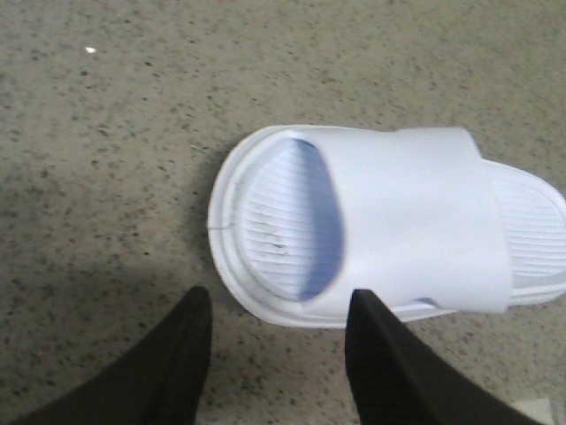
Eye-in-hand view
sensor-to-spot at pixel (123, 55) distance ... 20.9 centimeters
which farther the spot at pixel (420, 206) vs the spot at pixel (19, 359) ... The spot at pixel (420, 206)
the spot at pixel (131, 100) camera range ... 20.3 centimeters
